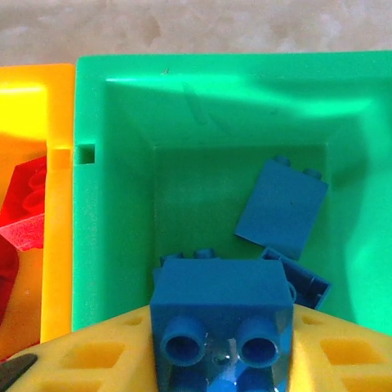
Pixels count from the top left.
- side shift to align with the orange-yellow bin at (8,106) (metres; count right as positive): -0.08
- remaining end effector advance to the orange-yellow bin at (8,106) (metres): 0.06
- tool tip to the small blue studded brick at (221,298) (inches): 1
